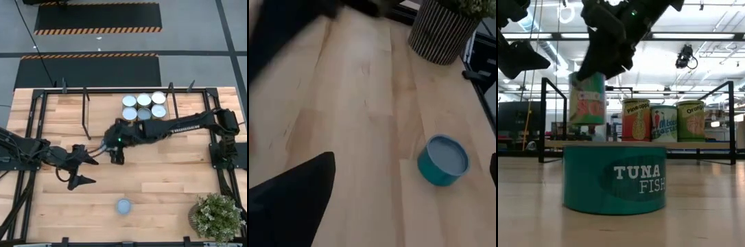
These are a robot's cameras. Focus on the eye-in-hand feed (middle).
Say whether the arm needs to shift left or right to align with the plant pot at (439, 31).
right

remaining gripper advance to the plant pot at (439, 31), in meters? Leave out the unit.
0.394

